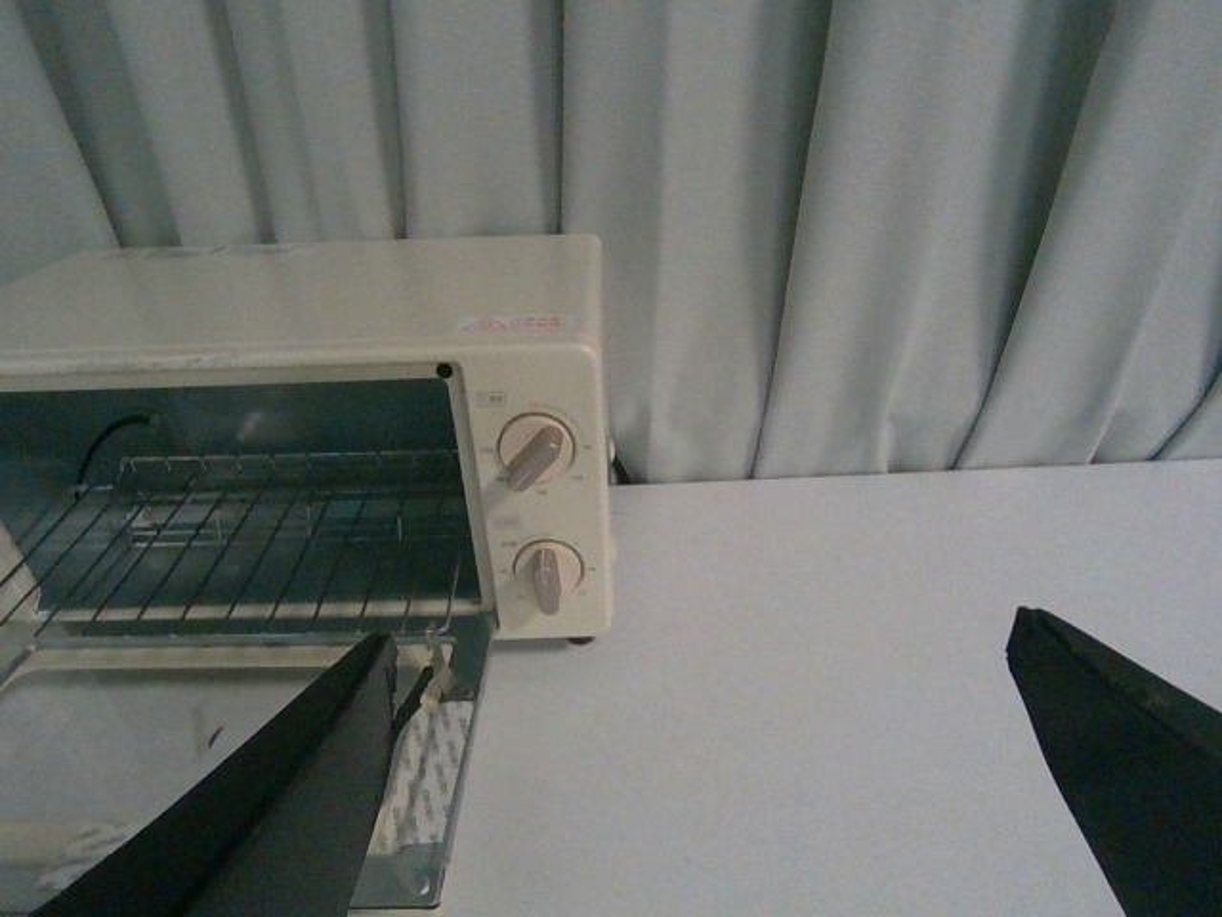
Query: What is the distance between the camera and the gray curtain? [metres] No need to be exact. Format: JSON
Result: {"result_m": 0.49}
